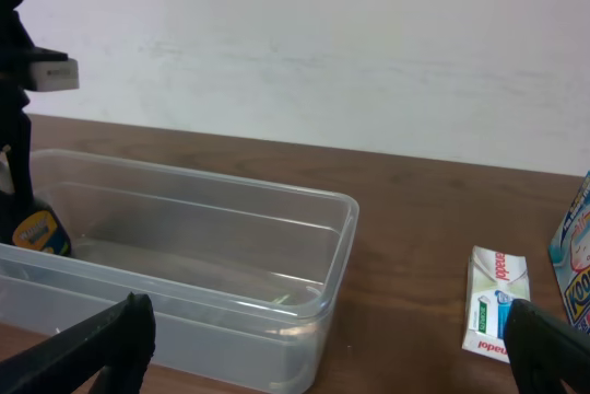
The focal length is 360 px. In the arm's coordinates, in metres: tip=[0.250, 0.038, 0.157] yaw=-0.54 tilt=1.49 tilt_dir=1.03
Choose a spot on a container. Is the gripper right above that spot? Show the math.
Container: pixel (224, 244)
Going straight down, the gripper lands: below the picture
Gap right in the picture ≈ -0.103 m
Gap up in the picture ≈ 0.215 m
Picture right, in the arm's axes = (cos(yaw), sin(yaw)) = (cos(-0.54), sin(-0.54)) = (0.858, -0.514)
Picture up, in the arm's axes = (-sin(yaw), cos(yaw)) = (0.514, 0.858)
Move = gap right * picture right + gap up * picture up = -0.103 * (0.858, -0.514) + 0.215 * (0.514, 0.858) = (0.022, 0.237) m
Target = tip + move = (0.250, 0.038) + (0.022, 0.237) = (0.272, 0.275) m
Distance to move = sqrt(0.022^2 + 0.237^2) = 0.238 m
Lined up (within 0.02 m)? 0.238 >= 0.02, so no
